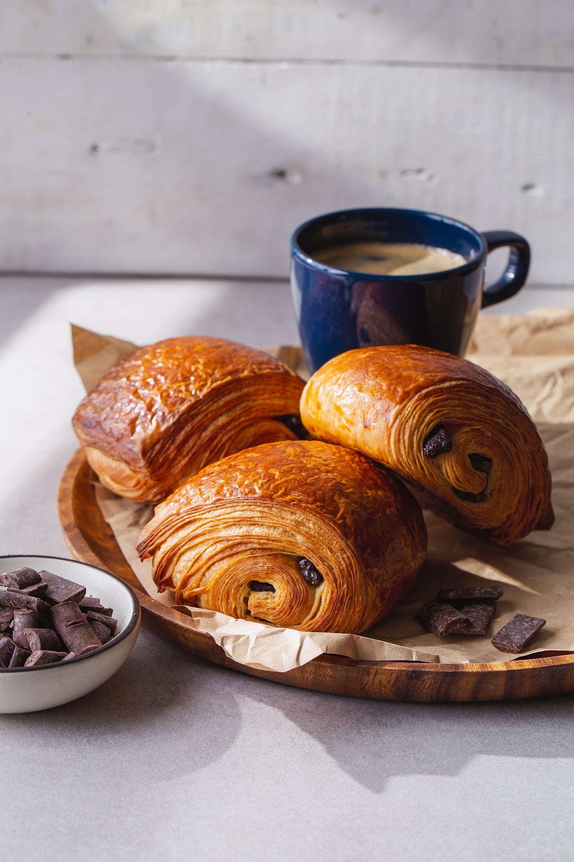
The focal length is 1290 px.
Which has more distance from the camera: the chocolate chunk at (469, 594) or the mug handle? the mug handle
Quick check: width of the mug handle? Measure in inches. approximately 0.9 inches
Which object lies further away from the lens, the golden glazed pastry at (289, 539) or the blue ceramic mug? the blue ceramic mug
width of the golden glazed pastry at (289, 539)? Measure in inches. approximately 2.7 inches
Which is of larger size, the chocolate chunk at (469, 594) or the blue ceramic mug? the blue ceramic mug
